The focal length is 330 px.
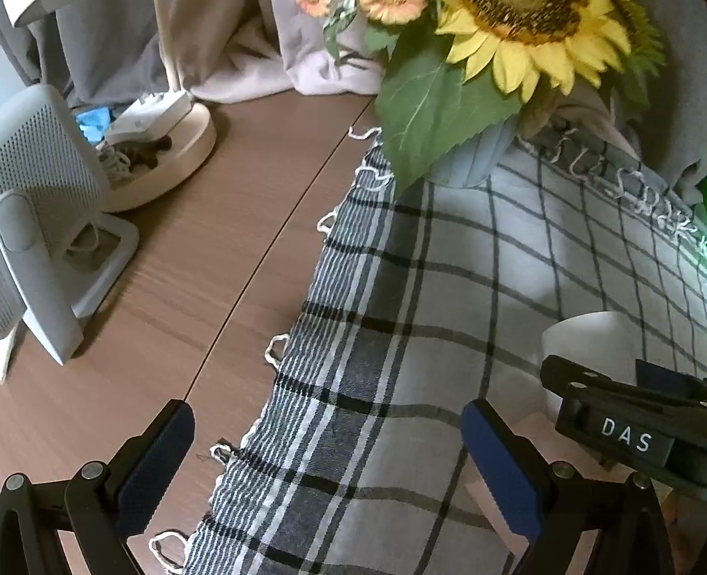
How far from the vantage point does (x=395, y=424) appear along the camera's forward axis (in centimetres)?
17.6

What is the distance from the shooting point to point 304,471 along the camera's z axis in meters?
0.16

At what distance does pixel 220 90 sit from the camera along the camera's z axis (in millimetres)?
365

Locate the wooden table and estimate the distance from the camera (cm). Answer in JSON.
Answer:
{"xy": [226, 268], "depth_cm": 23.5}

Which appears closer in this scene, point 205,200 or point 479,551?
point 479,551

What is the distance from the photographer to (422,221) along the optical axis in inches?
10.06

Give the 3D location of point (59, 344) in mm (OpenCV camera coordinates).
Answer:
(-211, 37, 159)

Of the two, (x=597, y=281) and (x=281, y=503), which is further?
(x=597, y=281)

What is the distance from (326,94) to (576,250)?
1.143 ft

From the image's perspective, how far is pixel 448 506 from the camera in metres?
0.15

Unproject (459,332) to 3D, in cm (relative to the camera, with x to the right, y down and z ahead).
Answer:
(7.1, 2.9, 20.7)

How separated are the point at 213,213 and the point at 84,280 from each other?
135 mm

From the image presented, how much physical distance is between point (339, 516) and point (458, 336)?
134mm

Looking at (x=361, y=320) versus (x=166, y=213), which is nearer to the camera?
(x=361, y=320)

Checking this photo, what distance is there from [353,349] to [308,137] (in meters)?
0.24

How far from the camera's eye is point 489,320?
212 mm

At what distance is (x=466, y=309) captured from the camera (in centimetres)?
21.5

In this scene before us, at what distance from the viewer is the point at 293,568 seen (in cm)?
13.0
